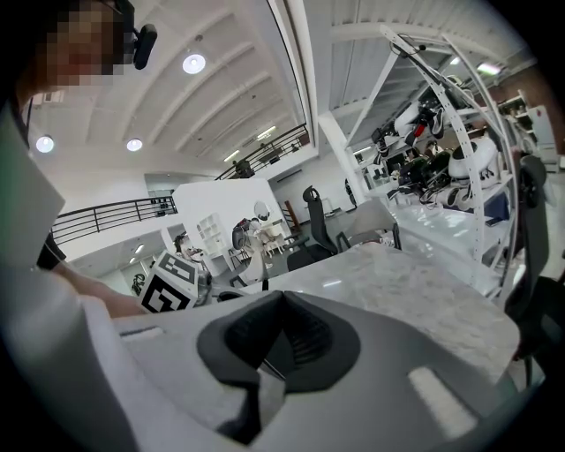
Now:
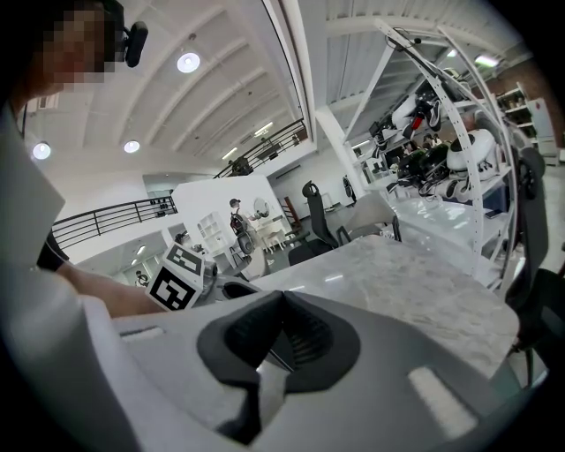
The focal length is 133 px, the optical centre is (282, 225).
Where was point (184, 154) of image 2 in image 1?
[186, 155]
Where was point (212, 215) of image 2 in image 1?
[212, 217]
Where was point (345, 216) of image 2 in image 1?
[345, 222]
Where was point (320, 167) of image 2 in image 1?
[321, 172]
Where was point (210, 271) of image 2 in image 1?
[204, 280]
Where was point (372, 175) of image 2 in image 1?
[373, 181]
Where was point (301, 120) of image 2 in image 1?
[304, 125]
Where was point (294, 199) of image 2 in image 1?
[294, 203]
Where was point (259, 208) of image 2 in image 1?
[260, 212]
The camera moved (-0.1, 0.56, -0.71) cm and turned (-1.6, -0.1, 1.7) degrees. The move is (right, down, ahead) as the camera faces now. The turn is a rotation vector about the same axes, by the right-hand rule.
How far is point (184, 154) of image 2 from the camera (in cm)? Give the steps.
In image 1: (186, 155)
Lens distortion: too large to triangulate
Depth ≈ 553.2 cm
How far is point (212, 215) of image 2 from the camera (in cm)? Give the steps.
In image 1: (212, 217)
Lens distortion: small
Corrected for the turn = (212, 217) rotated by (1.6, 0.1, -1.7) degrees = (212, 215)
Shift in x = 212 − 212 = 0 px, too small to triangulate
Depth ≈ 402.4 cm
